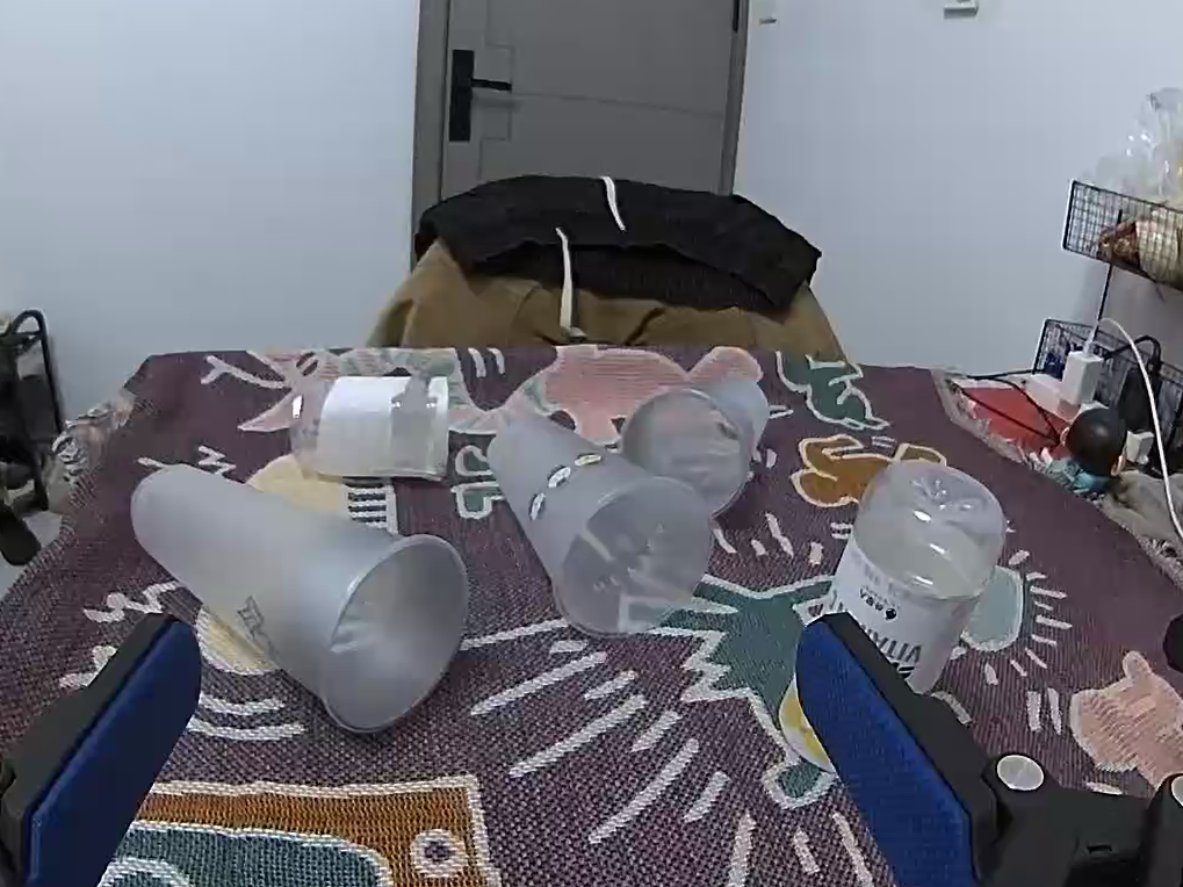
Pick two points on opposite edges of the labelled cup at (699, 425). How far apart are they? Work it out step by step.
Actual size ≈ 7.3 cm
Endpoints: (654, 395), (752, 460)
Size in pixels = √((752 − 654)² + (460 − 395)²) = 118 px
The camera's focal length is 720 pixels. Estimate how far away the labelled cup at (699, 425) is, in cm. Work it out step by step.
Distance = focal length × actual size ÷ size in pixels = 720 × 7.3 ÷ 118 = 44.5 cm
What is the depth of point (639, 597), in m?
0.337
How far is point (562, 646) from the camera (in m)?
0.332
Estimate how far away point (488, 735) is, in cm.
27.7
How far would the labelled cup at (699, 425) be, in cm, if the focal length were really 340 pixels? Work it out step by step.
Distance = focal length × actual size ÷ size in pixels = 340 × 7.3 ÷ 118 = 21.0 cm
